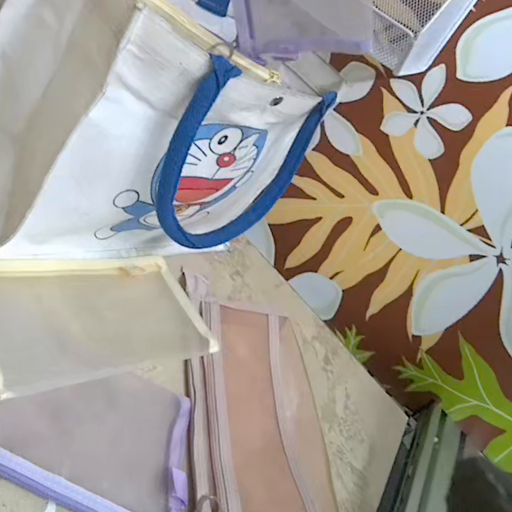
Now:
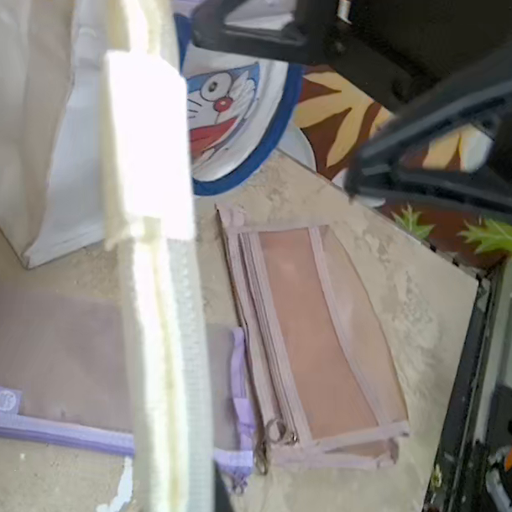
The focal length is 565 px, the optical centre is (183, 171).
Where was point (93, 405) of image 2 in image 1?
[28, 434]
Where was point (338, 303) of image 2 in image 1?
[284, 396]
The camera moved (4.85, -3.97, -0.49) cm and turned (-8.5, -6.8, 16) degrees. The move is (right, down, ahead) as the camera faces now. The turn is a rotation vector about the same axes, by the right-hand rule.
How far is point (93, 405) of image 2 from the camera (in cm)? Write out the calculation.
Same point in image 1: (28, 434)
Lens distortion: small, but non-square pixels can throw off triangulation
Depth ≈ 41.5 cm
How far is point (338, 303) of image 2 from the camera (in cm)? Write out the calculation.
Same point in image 1: (284, 396)
Lens distortion: small, but non-square pixels can throw off triangulation
Depth ≈ 52.8 cm
